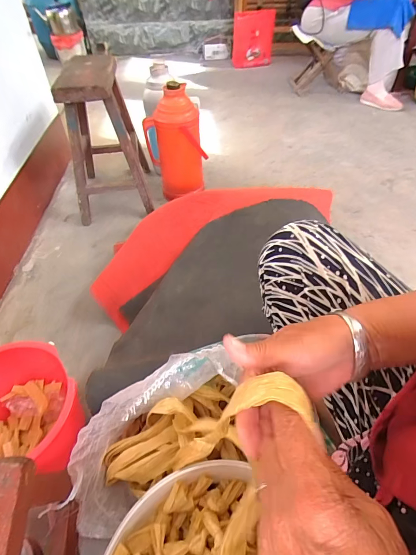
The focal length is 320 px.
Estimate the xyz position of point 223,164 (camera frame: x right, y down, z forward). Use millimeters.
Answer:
(70, -497, 1422)

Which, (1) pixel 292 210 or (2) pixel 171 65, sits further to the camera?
(2) pixel 171 65

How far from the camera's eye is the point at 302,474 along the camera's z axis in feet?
0.55

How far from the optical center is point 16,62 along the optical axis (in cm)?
117.5

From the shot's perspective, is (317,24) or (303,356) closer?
(303,356)

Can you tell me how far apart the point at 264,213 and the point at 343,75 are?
1813mm

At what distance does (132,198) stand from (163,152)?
246 mm

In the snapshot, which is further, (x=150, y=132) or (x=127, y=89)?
(x=127, y=89)

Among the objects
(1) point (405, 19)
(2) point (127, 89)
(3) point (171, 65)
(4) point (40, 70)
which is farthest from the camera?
(3) point (171, 65)

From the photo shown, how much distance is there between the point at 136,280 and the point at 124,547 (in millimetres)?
581

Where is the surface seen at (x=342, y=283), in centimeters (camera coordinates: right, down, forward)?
(14.7, 0.7, 35.3)

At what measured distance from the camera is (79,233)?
113.0 cm

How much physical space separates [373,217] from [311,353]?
3.468 feet

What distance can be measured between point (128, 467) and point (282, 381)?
1.144 feet

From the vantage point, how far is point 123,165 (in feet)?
4.45

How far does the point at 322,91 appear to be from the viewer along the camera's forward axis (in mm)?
2025

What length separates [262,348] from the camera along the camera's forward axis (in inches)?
9.84

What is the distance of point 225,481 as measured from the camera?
1.374 ft

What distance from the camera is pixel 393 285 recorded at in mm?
360

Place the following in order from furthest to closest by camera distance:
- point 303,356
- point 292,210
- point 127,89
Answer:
point 127,89
point 292,210
point 303,356

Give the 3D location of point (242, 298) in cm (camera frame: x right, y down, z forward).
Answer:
(6.6, 4.0, 62.4)

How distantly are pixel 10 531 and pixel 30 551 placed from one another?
0.890 ft

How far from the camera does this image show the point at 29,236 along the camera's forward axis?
4.135 ft
